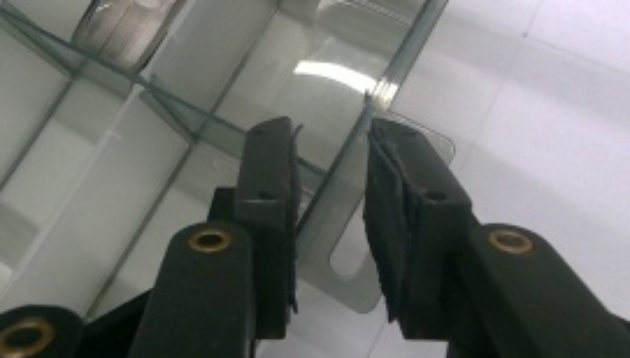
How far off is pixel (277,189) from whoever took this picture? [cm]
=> Roughly 7.7cm from the viewpoint.
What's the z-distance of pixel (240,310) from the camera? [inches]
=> Somewhere near 2.3in.
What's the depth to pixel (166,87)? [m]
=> It's about 0.120m away.
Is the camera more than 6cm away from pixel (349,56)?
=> Yes
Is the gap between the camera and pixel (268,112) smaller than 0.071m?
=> No
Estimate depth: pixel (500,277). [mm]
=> It's roughly 64mm from the lens.
